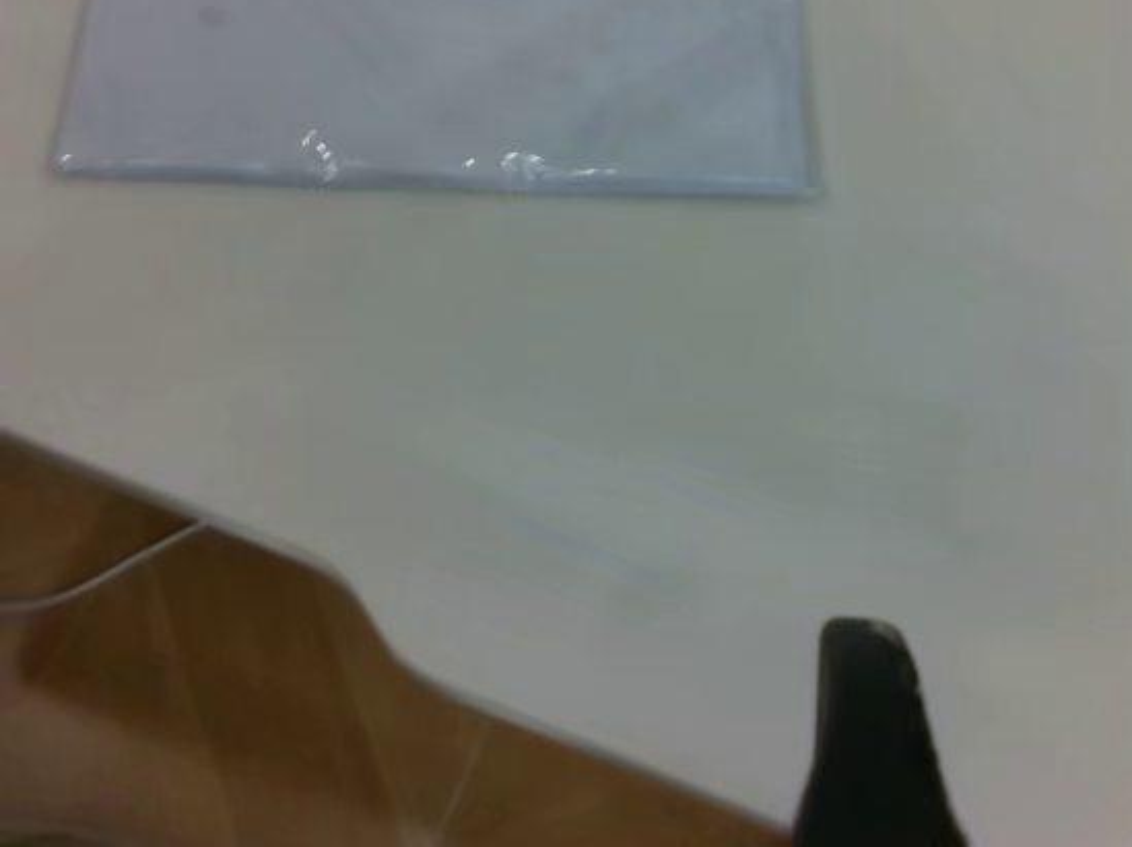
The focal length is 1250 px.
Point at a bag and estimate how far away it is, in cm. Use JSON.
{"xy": [434, 23], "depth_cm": 56.3}
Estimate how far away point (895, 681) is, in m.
0.11
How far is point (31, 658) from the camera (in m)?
1.11
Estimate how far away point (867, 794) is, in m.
0.09
